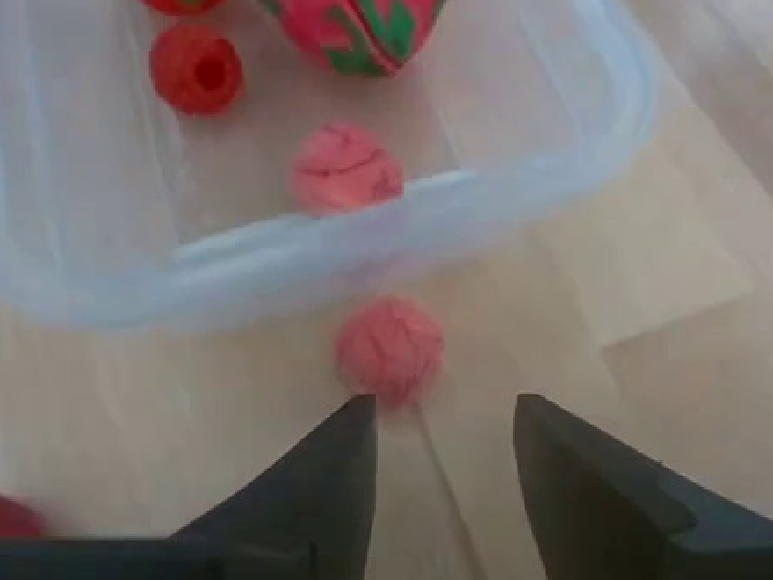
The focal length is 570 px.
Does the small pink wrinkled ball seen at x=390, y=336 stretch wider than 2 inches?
no
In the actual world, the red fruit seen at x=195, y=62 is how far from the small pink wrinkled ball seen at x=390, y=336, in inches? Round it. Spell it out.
three inches
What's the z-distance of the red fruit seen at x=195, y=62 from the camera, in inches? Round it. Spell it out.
six inches
